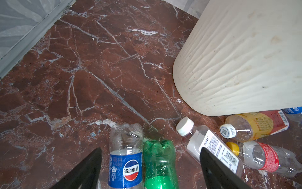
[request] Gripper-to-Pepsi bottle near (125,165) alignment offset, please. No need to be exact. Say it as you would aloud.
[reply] thirty-seven millimetres left, then seventy-nine millimetres down
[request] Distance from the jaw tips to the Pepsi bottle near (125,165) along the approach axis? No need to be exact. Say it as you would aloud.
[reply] forty millimetres
